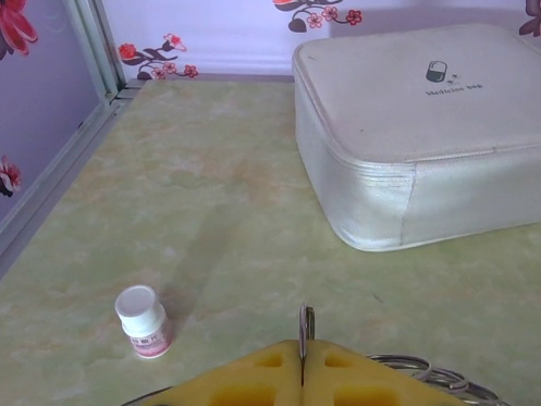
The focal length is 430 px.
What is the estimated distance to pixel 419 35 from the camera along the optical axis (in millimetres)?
450

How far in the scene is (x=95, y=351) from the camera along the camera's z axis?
1.021ft

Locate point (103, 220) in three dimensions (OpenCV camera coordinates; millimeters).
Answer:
(-156, 16, 411)

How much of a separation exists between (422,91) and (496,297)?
18.3cm

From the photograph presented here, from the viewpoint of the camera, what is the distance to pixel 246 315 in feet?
1.061

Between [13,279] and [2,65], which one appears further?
[2,65]

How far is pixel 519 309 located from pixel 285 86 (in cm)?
39.9

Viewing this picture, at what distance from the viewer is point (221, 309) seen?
32.9cm

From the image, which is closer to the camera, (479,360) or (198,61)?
(479,360)

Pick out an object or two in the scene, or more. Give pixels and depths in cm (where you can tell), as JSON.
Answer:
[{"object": "small white-capped bottle", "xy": [143, 320], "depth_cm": 27.5}, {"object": "keyring", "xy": [456, 389]}, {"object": "medicine box", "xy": [451, 127], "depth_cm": 32.9}]

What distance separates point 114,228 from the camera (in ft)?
1.320

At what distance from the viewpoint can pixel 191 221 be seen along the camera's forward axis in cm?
40.2

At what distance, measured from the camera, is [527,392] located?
0.264 m

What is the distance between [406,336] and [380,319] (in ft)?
0.073

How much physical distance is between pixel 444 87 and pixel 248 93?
0.276 m

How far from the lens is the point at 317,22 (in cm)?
56.0

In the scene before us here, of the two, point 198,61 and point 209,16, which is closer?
point 209,16

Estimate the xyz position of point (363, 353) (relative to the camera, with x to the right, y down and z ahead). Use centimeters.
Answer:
(6.5, 10.5, 29.4)
